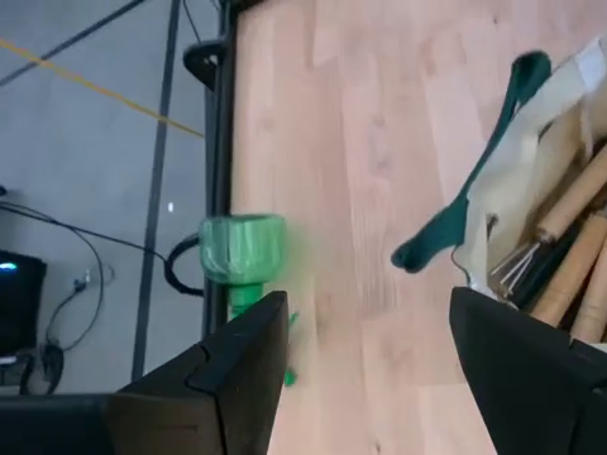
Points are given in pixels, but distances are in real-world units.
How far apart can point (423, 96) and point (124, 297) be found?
5.734 feet

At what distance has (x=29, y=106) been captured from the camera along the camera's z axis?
9.562ft

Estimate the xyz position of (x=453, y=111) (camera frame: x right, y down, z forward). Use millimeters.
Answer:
(148, -114, 397)

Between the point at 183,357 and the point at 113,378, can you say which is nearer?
the point at 183,357

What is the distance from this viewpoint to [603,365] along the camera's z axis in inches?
2.38

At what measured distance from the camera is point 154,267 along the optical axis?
1.806 m

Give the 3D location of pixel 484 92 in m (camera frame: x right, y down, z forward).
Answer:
(0.176, -0.130, 0.386)

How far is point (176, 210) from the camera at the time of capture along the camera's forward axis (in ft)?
6.070

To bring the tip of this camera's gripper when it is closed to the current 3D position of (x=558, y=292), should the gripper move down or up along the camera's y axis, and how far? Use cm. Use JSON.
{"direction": "down", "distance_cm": 2.3}

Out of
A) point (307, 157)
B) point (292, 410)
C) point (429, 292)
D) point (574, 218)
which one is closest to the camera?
point (574, 218)

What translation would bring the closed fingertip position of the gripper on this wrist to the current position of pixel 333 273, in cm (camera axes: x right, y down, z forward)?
(1.4, 2.6, 30.3)

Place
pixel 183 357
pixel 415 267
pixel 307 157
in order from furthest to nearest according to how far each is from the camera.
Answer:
pixel 307 157 → pixel 415 267 → pixel 183 357

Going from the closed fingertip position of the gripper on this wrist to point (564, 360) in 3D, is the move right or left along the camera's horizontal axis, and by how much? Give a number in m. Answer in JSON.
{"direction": "right", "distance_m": 0.025}

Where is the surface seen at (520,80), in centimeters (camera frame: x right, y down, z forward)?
(12.4, -8.4, 22.6)

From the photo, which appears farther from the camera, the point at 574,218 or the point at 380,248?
the point at 380,248

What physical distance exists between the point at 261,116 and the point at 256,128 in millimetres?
16

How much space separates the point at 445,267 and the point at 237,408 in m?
0.321

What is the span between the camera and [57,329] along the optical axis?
2017mm

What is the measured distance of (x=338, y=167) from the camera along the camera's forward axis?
44.7 cm

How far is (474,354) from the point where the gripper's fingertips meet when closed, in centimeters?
3.0

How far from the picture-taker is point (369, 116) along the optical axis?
1.462ft

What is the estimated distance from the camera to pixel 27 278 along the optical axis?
7.126 ft

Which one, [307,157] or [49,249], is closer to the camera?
[307,157]

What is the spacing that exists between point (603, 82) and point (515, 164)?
0.230 ft

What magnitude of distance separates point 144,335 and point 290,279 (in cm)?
147.8

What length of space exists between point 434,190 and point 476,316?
0.313m

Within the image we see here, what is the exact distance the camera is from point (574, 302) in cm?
26.2
